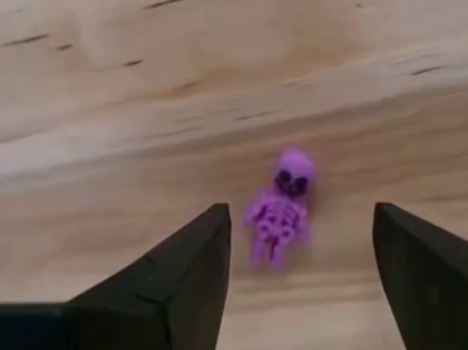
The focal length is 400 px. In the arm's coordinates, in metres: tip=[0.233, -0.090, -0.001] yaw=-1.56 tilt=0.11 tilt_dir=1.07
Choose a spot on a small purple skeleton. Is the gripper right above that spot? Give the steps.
Small purple skeleton: at (285, 207)
Going straight down, the gripper lands at: (309, 201)
Gap right in the picture ≈ -0.007 m
Gap up in the picture ≈ -0.001 m
Picture right, in the arm's axes = (cos(yaw), sin(yaw)) = (cos(-1.56), sin(-1.56)) = (0.011, -1.000)
Picture up, in the arm's axes = (-sin(yaw), cos(yaw)) = (1.000, 0.011)
Move = gap right × picture right + gap up × picture up = -0.007 × (0.011, -1.000) + (-0.001) × (1.000, 0.011) = (-0.001, 0.007) m
Goal = tip + move = (0.233, -0.090) + (-0.001, 0.007) = (0.232, -0.083) m
Length of the move = √((-0.001)² + 0.007²) = 0.007 m
Lined up (within 0.02 m)? 0.007 < 0.02, so yes
